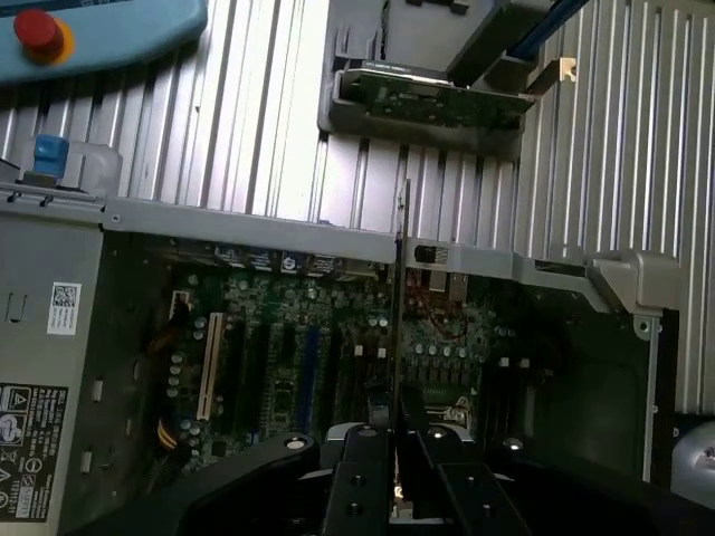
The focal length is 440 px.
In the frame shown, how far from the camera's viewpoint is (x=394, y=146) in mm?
425

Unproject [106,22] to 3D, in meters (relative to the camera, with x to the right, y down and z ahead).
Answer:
(-0.200, -0.201, 0.348)

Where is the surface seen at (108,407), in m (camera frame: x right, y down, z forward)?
(-0.147, 0.080, 0.259)

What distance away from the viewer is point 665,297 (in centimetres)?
27.5

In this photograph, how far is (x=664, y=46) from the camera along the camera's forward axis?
1.624ft

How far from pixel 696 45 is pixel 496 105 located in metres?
0.332

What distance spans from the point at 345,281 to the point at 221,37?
0.251 meters

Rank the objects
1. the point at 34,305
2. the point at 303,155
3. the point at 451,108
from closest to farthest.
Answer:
the point at 34,305, the point at 451,108, the point at 303,155

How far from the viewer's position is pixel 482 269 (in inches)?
9.98

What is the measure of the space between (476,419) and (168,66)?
423 mm

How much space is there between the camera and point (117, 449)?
0.929 ft

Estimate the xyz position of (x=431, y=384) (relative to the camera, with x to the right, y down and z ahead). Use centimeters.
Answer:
(6.8, 10.1, 39.8)

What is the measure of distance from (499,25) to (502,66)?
3.59 inches

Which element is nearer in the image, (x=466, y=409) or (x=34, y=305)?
(x=34, y=305)

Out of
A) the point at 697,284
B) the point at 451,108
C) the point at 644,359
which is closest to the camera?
the point at 644,359

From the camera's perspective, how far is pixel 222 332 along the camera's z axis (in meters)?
0.361

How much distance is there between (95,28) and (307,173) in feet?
0.662

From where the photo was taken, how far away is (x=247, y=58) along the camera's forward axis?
1.320 feet

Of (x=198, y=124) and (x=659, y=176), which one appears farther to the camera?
(x=659, y=176)

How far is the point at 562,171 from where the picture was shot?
0.455 m

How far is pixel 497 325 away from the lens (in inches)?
16.29

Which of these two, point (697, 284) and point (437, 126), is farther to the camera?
point (697, 284)
